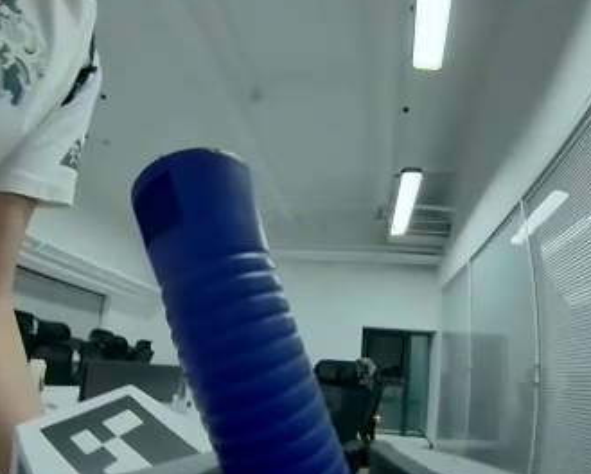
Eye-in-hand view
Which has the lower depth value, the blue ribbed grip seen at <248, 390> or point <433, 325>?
blue ribbed grip seen at <248, 390>
